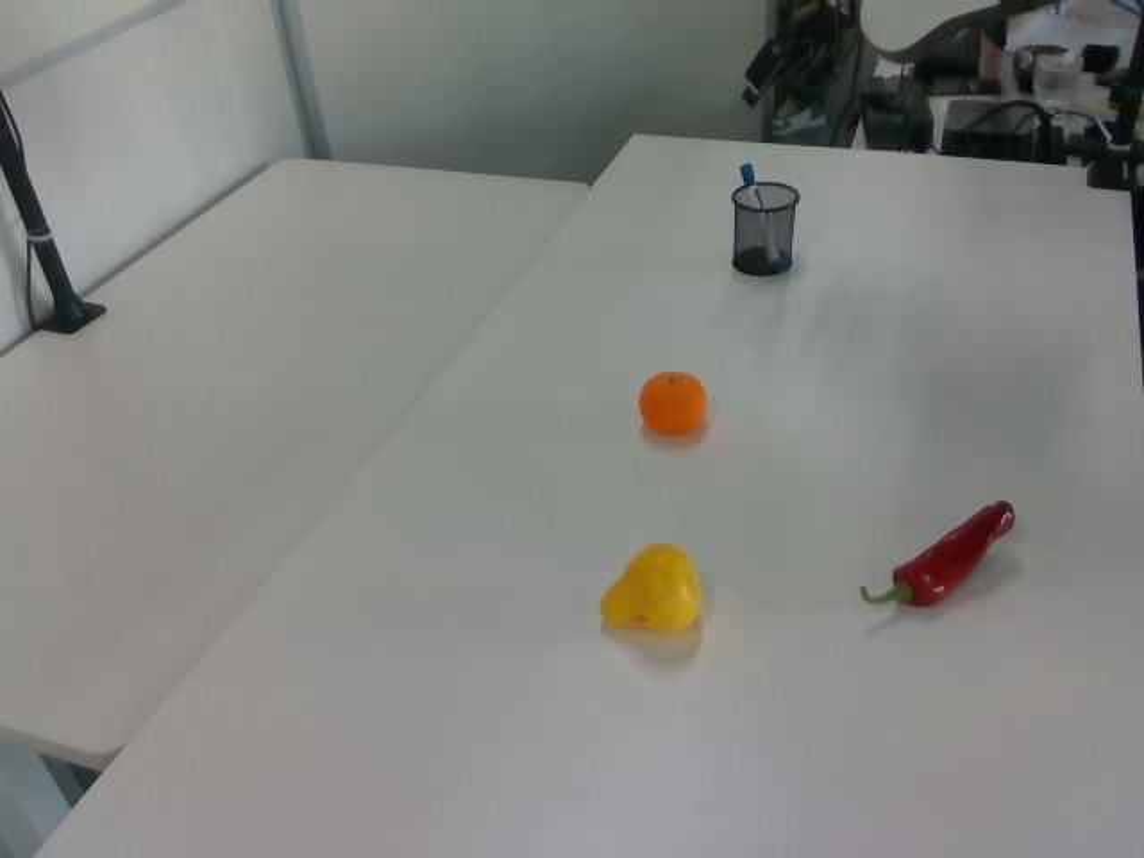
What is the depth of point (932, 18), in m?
1.00
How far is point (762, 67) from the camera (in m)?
1.24
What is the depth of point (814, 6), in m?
1.19
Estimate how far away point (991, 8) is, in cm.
97.2
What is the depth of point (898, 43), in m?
1.03
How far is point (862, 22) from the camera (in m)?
1.05
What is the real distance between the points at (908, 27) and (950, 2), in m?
0.04
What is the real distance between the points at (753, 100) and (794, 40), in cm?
9.9
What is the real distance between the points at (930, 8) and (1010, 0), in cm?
7.1
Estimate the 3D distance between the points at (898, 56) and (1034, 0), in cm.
13.5
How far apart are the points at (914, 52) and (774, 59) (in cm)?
21.6
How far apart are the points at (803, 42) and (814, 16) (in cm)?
3.6
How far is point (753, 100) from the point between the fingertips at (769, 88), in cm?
4.3
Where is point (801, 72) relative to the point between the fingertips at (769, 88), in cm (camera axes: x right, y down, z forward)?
3.9, -1.9, -0.2
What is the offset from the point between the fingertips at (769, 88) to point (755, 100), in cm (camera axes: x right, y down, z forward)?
-2.2, 2.4, -2.9
